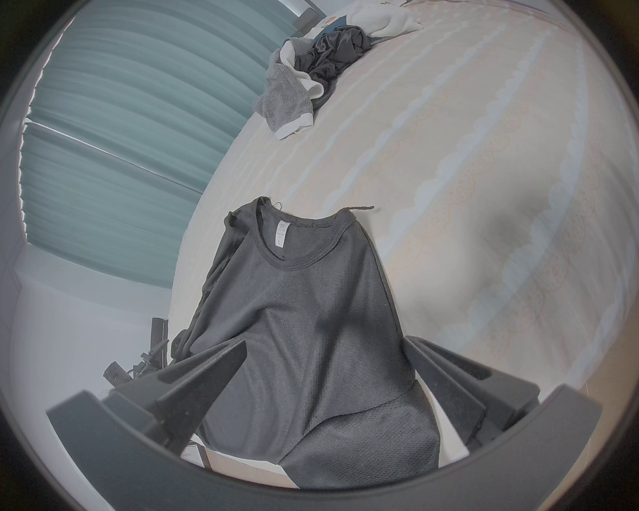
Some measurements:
Question: How far is the surface at column 206, row 295 from me, looking through this camera (metres)? Tell me briefly.
Answer: Somewhere near 0.309 metres.

Question: How far is the surface at column 408, row 291 from me, looking through this camera (metres)? Tell me briefly.
Answer: Somewhere near 0.103 metres.

Question: How far is the surface at column 302, row 137 from me, looking through this camera (metres)? Tell me briefly.
Answer: Somewhere near 0.261 metres.

Question: How far is the surface at column 353, row 252 from me, looking through this camera (metres)? Tell me briefly.
Answer: Somewhere near 0.131 metres.

Question: How far is the surface at column 362, row 149 from me, looking through this camera (metres)? Tell me briefly.
Answer: Somewhere near 0.162 metres.

Question: How far is the surface at column 382, row 400 from me, looking through this camera (metres)? Tell me briefly.
Answer: Somewhere near 0.081 metres.

